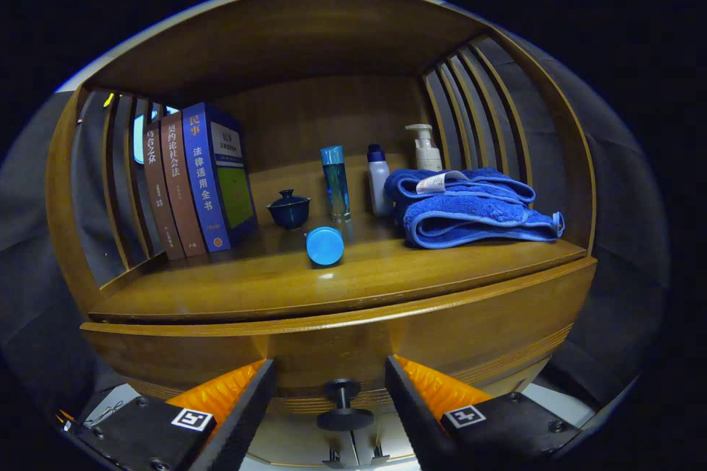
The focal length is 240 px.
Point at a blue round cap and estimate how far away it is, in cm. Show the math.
Position in the image: (324, 246)
Opposite edges: (306, 246), (343, 246)
Span in pixels = 343 - 306 = 37 px
Actual span ≈ 3.0 cm
Depth = focal length * actual span / span in pixels = 240 * 3.0 / 37 = 19.5 cm
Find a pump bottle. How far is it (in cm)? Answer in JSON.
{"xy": [425, 147], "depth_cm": 32.5}
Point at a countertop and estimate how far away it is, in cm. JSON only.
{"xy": [324, 284], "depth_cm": 16.4}
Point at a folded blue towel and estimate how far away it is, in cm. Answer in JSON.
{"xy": [473, 206], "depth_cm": 17.3}
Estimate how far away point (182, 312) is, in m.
0.149
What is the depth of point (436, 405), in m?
0.077
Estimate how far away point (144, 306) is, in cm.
16.3
